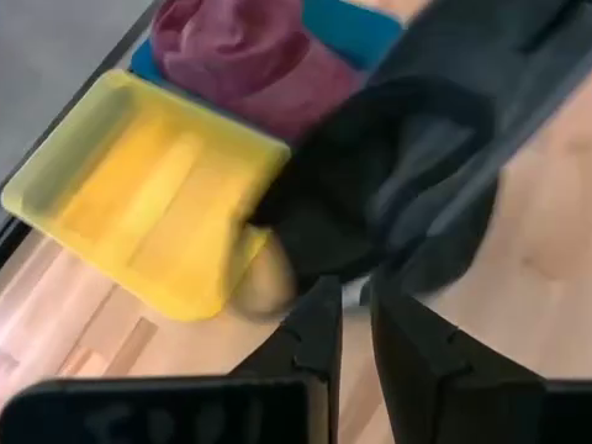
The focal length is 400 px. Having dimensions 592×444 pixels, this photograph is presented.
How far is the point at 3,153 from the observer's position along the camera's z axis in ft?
5.429

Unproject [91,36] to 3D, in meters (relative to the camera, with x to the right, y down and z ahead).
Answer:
(-0.894, -0.816, 1.813)

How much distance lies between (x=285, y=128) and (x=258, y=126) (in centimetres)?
3.0

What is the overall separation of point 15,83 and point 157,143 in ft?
5.689

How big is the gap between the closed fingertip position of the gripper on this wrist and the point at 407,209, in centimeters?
15.9

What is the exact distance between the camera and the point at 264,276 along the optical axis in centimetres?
40.2

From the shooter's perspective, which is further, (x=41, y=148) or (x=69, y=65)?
(x=69, y=65)

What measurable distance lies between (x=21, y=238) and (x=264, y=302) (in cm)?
29.6

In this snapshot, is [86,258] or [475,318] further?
[86,258]

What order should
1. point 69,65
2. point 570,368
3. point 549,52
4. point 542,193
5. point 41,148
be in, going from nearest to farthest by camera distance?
point 549,52, point 570,368, point 542,193, point 41,148, point 69,65

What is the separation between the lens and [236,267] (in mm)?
410

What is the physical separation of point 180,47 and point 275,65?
0.097 meters

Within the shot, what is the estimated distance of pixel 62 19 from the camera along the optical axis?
1.888 metres

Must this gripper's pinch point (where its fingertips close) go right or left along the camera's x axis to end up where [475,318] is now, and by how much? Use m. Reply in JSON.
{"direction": "right", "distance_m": 0.145}

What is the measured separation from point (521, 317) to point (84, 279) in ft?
1.439

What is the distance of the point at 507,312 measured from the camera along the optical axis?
13.63 inches

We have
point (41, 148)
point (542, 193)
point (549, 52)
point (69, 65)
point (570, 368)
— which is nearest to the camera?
point (549, 52)

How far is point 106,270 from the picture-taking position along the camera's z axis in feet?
1.407

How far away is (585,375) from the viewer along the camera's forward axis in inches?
12.46

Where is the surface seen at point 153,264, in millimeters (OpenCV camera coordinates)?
(-149, 45, 430)

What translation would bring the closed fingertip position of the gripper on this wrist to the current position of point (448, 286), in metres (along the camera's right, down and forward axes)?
(0.125, 0.040, 0.255)

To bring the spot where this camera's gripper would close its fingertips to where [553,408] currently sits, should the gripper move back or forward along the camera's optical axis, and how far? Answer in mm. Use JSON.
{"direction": "back", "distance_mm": 74}

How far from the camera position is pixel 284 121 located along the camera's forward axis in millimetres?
409

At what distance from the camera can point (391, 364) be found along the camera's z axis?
0.082m

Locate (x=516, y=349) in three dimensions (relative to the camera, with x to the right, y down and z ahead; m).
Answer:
(0.193, 0.112, 0.334)

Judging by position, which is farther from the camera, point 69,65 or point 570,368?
point 69,65
